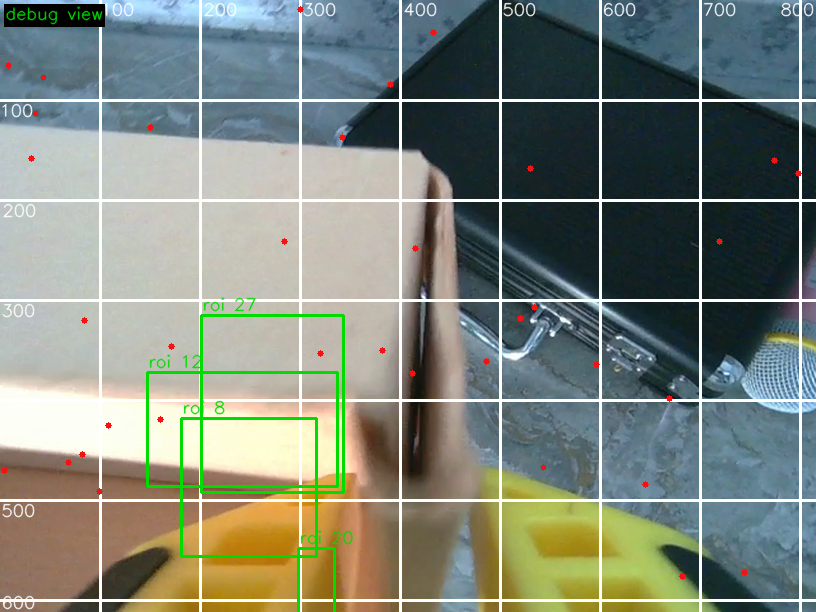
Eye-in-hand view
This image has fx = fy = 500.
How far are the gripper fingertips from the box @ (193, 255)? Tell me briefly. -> The distance from the fingertips to the box @ (193, 255) is 71 millimetres.
